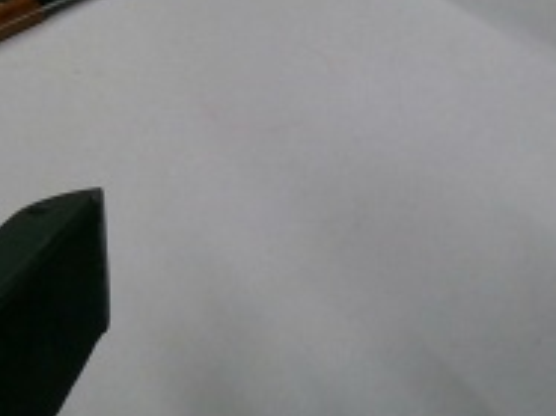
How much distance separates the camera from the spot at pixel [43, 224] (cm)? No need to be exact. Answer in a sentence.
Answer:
Looking through the camera, the spot at pixel [43, 224] is about 8 centimeters away.
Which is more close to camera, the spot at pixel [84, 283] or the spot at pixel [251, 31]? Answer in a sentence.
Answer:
Looking at the spot at pixel [84, 283] and the spot at pixel [251, 31], what sits nearer the lens is the spot at pixel [84, 283].
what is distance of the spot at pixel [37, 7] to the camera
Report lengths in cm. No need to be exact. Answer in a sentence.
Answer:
In camera coordinates, the spot at pixel [37, 7] has a depth of 21 centimeters.
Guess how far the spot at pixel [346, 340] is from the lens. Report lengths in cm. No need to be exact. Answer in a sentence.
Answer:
In camera coordinates, the spot at pixel [346, 340] has a depth of 14 centimeters.
